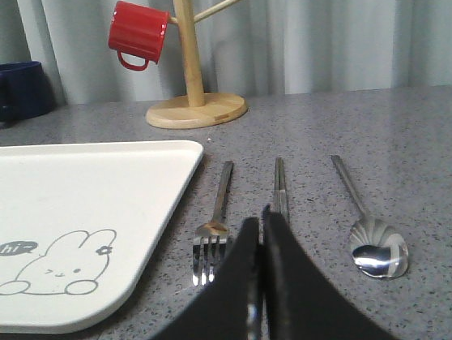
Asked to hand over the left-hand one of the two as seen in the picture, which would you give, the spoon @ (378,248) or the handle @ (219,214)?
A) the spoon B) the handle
B

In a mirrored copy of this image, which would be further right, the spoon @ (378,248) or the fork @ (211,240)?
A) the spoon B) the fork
B

